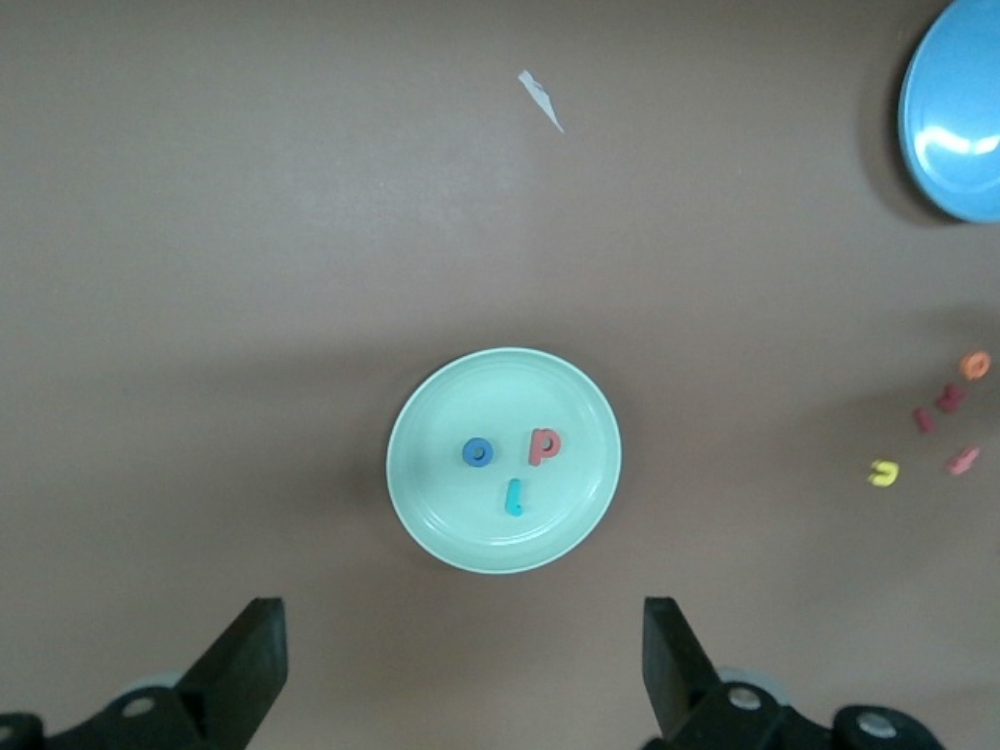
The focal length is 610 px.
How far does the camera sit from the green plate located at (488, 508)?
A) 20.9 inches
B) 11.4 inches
A
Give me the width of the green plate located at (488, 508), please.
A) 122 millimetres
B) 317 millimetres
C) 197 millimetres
C
